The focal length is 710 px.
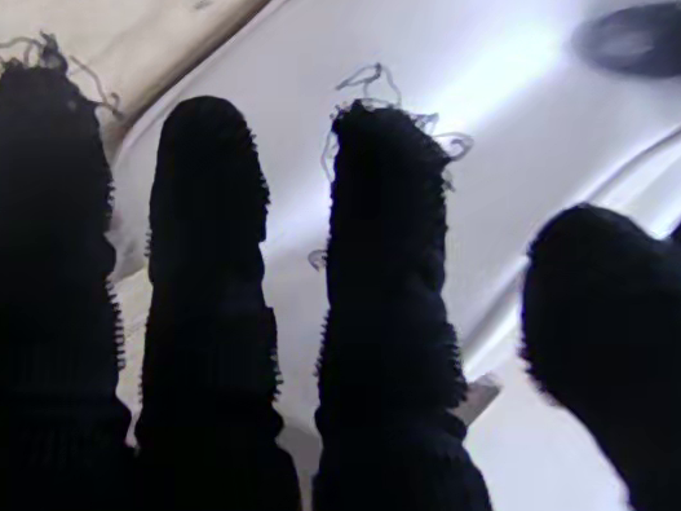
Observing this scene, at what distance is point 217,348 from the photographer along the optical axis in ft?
0.335

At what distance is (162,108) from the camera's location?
23.4cm

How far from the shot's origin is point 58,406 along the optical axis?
0.278 feet

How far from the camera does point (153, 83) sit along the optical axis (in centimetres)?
22.3

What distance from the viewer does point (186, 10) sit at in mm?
207

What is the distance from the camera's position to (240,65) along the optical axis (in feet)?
0.810

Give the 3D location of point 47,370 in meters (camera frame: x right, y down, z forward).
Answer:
(-0.037, 0.015, 0.085)

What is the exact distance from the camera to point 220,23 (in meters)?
0.228

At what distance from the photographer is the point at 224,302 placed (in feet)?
0.344

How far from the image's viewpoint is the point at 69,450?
0.275ft
